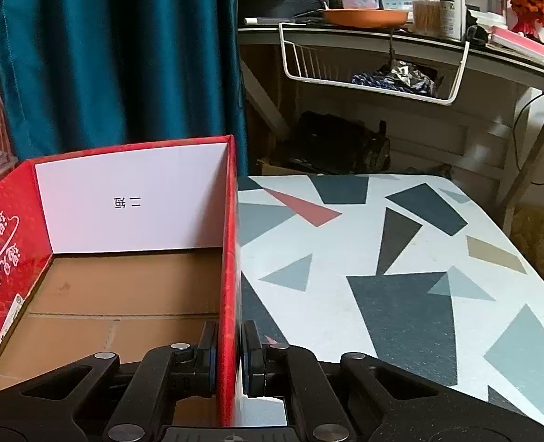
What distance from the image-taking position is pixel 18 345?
9.08 inches

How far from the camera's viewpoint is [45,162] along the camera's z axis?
30.8 centimetres

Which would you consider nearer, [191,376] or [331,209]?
[191,376]

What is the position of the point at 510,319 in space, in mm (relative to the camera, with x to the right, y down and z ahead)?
(248, 91, 286)

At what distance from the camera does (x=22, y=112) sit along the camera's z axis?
18.51 inches

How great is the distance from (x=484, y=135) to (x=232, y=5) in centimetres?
83.3

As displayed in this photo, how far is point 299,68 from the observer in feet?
2.106

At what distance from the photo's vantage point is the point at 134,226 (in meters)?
0.345

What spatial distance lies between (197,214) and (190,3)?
42.0cm

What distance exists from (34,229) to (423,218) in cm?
48.1

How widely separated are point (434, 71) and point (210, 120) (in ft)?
1.483

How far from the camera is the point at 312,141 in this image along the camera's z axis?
96.9 cm

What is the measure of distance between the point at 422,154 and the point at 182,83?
2.725 ft

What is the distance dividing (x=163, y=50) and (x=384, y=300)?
48.4 centimetres

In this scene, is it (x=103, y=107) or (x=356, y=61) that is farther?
(x=356, y=61)

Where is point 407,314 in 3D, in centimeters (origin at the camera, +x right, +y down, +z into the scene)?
(12.7, 8.3, 29.8)

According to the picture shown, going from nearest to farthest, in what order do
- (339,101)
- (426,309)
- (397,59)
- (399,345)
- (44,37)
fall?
(399,345), (426,309), (44,37), (397,59), (339,101)

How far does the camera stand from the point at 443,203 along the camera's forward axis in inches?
19.39

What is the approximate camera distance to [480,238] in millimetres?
413

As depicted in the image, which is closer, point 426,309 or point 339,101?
point 426,309

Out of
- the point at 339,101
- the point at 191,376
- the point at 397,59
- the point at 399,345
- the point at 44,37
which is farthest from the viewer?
the point at 339,101

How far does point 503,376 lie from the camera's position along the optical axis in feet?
0.747

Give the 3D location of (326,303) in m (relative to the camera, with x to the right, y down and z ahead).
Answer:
(0.051, 0.075, 0.312)
